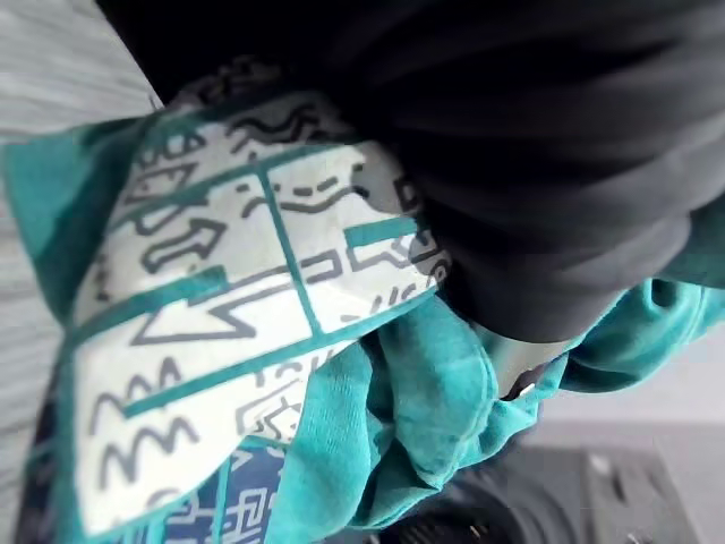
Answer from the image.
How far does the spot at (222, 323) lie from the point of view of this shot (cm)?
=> 5.3
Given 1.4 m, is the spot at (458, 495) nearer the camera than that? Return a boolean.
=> true
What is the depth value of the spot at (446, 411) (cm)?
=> 7.7
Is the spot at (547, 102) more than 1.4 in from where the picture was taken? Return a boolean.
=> true
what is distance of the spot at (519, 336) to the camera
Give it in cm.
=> 7.3
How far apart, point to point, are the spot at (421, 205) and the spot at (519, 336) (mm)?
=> 35
